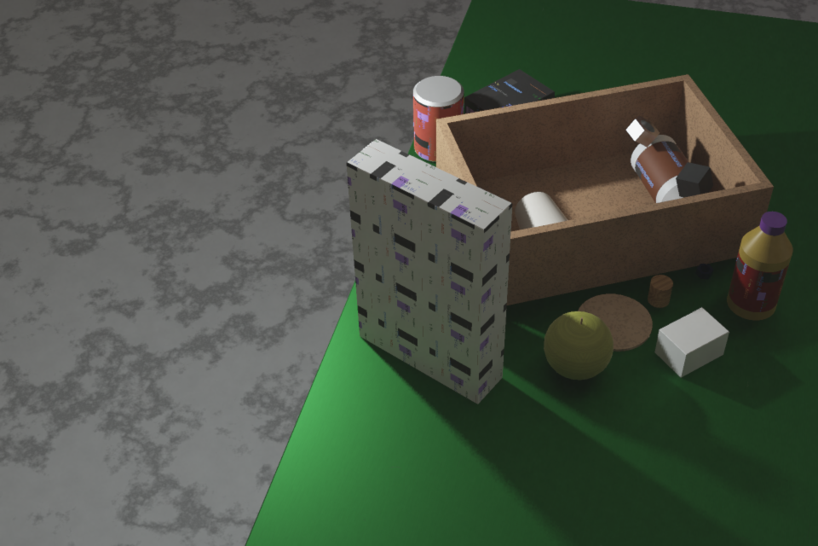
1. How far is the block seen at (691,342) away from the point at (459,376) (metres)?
0.29
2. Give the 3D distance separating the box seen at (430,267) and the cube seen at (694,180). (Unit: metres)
0.44
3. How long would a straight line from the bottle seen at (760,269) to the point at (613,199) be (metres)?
0.29
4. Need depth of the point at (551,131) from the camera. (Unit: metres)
1.64
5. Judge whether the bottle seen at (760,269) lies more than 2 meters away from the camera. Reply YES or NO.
NO
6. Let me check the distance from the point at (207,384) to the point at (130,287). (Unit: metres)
0.39
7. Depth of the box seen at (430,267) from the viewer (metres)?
1.27
